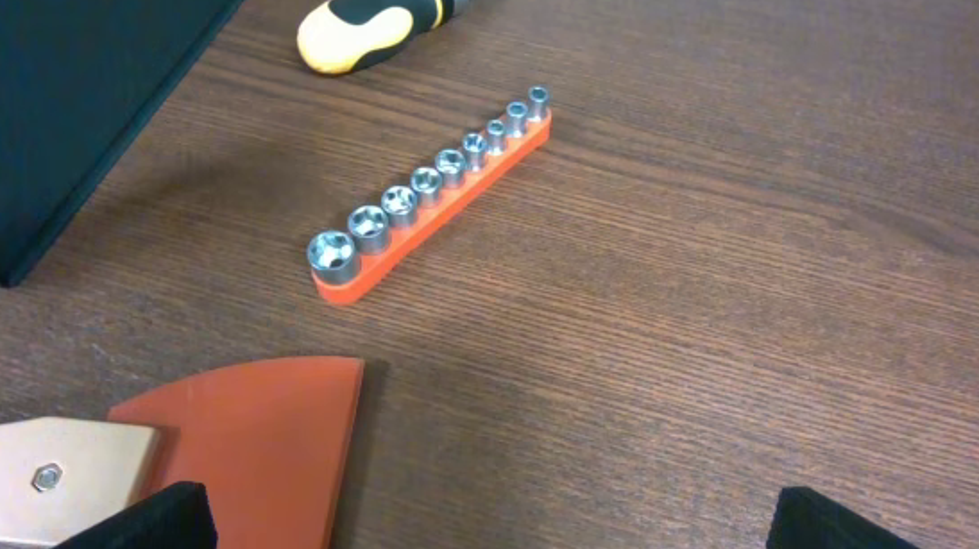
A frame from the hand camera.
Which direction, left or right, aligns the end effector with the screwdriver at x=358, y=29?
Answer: Left
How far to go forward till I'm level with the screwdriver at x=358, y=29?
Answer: 190 millimeters
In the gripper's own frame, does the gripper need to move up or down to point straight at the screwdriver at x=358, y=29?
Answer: Up
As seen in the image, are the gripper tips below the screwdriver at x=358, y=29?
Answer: Yes
